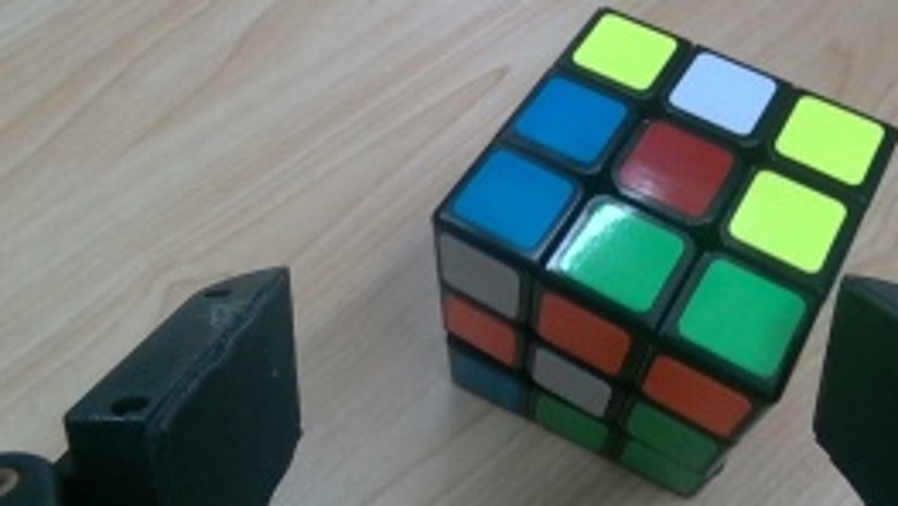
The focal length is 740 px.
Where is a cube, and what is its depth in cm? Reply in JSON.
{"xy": [657, 251], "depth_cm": 11.0}
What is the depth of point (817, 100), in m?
0.12
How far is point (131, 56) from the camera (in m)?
0.21
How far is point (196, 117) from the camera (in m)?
0.20
